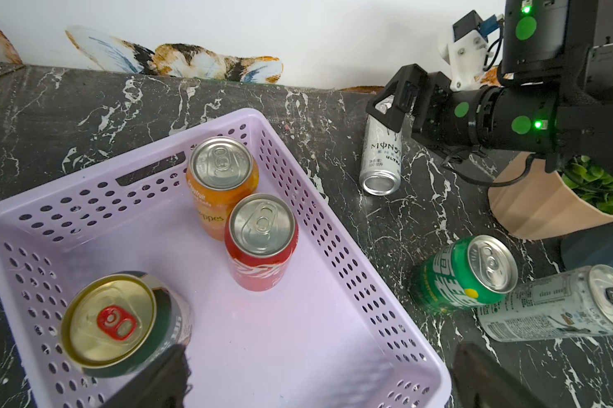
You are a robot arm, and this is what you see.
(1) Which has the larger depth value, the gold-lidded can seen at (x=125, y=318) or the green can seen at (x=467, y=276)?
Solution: The green can.
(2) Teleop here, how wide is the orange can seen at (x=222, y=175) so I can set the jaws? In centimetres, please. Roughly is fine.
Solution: ~5 centimetres.
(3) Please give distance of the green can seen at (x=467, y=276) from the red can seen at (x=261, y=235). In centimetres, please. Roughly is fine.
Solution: ~20 centimetres.
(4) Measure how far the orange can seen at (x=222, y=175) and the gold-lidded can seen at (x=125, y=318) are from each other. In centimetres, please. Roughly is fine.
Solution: ~12 centimetres.
